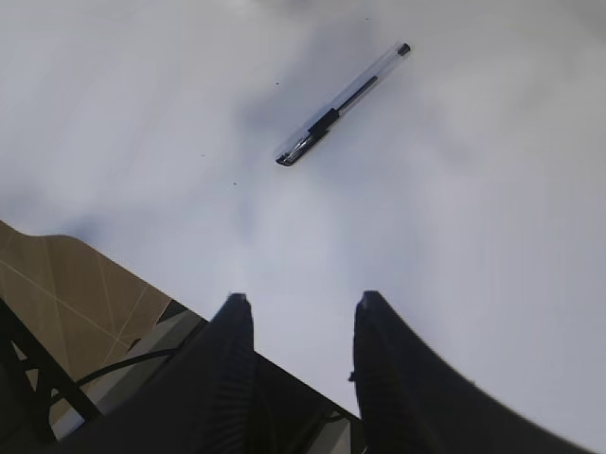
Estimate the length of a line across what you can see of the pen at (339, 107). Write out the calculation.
Real size ≈ 14.9 cm
Edge pixels: (281, 164), (405, 44)
Apparent size = sqrt((405 - 281)^2 + (164 - 44)^2) = 173 px
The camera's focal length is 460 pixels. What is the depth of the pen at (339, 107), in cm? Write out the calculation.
Depth = focal length * real size / apparent size = 460 * 14.9 / 173 = 39.6 cm
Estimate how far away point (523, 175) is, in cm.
38.1
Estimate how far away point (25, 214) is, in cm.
45.2
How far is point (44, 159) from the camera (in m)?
0.455
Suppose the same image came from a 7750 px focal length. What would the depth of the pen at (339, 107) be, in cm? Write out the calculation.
Depth = focal length * real size / apparent size = 7750 * 14.9 / 173 = 667.5 cm
